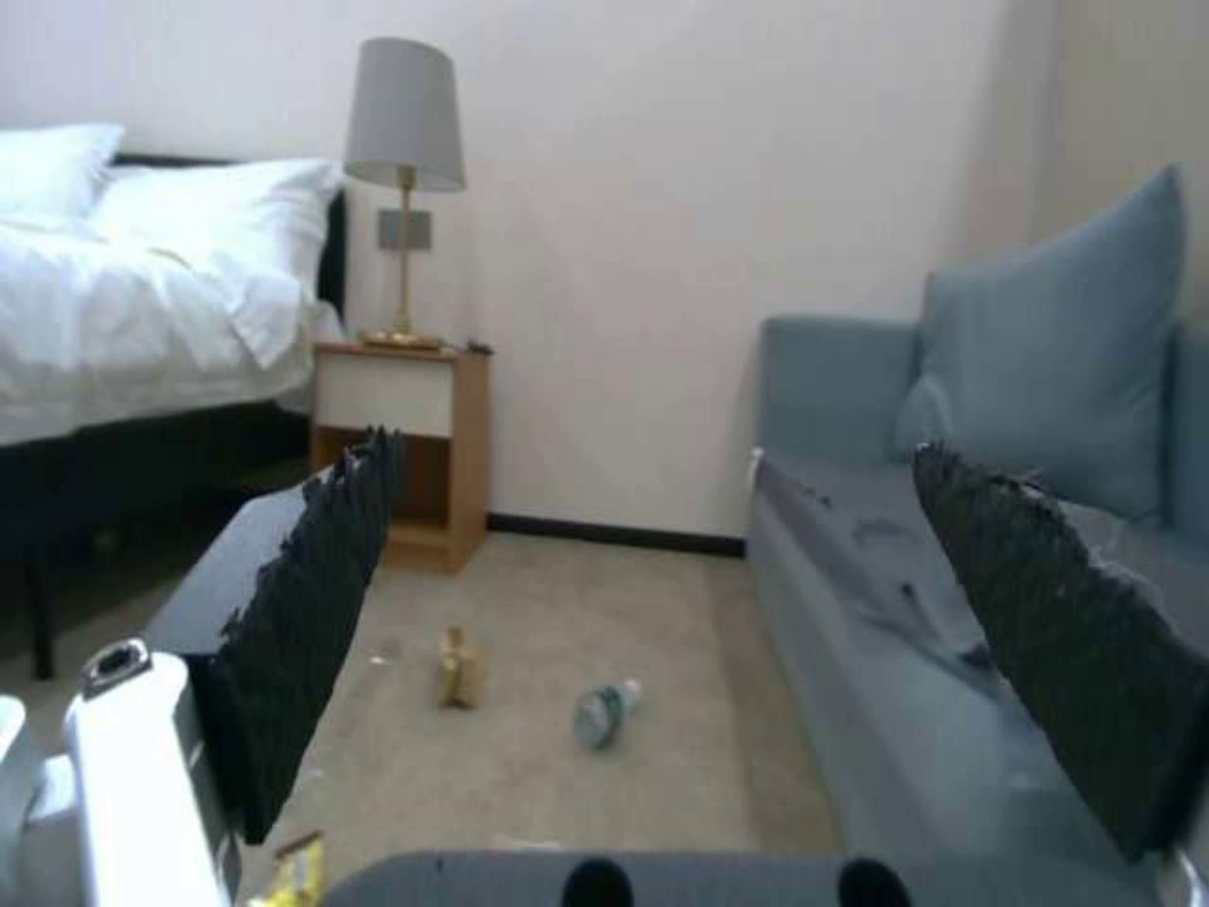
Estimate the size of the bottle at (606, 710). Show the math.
True size ≈ 7.8 cm
Opposite edges: (583, 697), (623, 721)
Apparent size = √((623 − 583)² + (721 − 697)²) = 47 px
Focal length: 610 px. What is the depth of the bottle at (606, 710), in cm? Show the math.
Depth = focal length × true size ÷ apparent size = 610 × 7.8 ÷ 47 = 101.2 cm
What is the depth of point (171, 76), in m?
1.998
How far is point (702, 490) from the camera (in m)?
1.965
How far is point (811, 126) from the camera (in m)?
1.838
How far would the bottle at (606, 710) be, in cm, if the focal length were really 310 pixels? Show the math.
Depth = focal length × true size ÷ apparent size = 310 × 7.8 ÷ 47 = 51.4 cm
